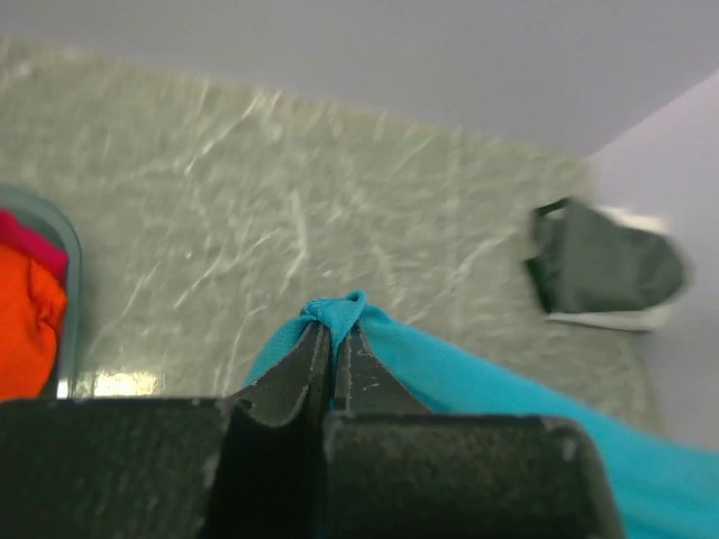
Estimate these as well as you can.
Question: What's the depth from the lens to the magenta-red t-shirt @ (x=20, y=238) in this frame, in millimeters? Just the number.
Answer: 395

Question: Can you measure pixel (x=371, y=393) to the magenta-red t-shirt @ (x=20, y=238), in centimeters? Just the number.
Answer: 44.2

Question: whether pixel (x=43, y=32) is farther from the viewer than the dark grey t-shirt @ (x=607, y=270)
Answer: nope

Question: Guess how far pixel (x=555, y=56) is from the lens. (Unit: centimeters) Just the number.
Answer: 66.4

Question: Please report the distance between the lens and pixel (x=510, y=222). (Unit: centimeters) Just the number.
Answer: 77.7

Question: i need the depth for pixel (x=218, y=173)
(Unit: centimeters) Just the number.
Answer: 57.8

